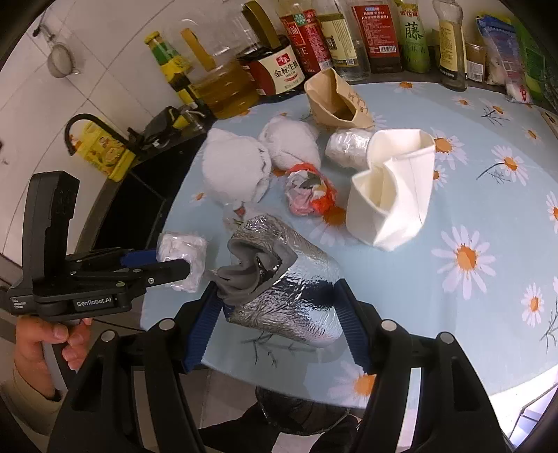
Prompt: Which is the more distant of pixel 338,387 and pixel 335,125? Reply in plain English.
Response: Between pixel 338,387 and pixel 335,125, the more distant from the lens is pixel 335,125.

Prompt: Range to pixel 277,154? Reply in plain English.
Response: The z-distance from the camera to pixel 277,154 is 8.7 inches.

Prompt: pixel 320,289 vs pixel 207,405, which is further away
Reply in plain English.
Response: In this photo, of pixel 320,289 and pixel 207,405, the more distant one is pixel 207,405.

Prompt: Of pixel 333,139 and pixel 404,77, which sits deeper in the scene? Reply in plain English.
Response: Comparing pixel 404,77 and pixel 333,139, the more distant object is pixel 404,77.

